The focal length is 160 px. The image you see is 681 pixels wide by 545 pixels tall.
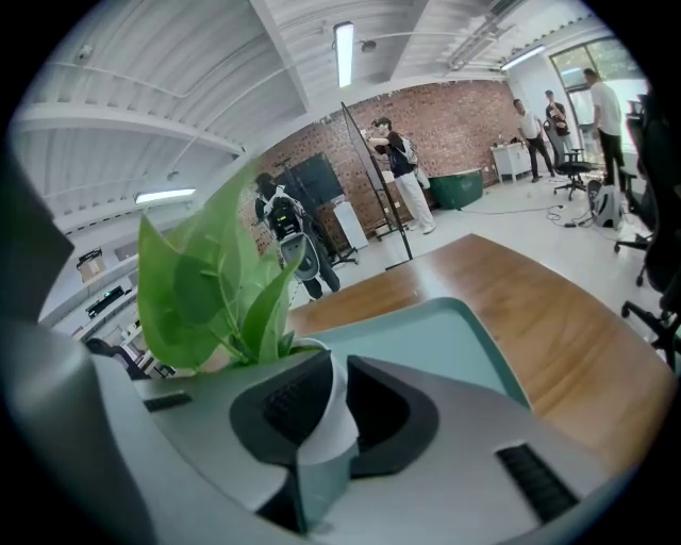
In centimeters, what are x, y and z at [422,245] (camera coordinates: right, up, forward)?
(106.2, 32.1, 190.6)

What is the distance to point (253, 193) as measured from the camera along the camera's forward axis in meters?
2.81

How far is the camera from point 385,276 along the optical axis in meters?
0.34

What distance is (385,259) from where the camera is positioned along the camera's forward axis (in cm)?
203.8

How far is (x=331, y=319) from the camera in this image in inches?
11.69

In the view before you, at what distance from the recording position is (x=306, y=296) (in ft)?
7.33

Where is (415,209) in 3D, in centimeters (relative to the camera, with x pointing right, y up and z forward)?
(110.3, 89.5, 213.4)

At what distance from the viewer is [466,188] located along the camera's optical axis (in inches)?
84.52

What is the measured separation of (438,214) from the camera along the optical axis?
255.5cm

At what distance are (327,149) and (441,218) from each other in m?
2.34

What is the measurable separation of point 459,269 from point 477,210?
2776 millimetres

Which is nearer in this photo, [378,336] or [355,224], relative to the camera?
[378,336]

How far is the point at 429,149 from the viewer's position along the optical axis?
240.4 cm

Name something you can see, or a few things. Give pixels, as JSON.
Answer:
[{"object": "leaves", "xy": [209, 286]}]

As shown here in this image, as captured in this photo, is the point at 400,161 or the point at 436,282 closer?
the point at 436,282

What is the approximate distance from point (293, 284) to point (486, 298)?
290.4cm

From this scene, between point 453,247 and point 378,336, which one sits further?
point 453,247

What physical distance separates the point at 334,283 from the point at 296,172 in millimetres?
1678
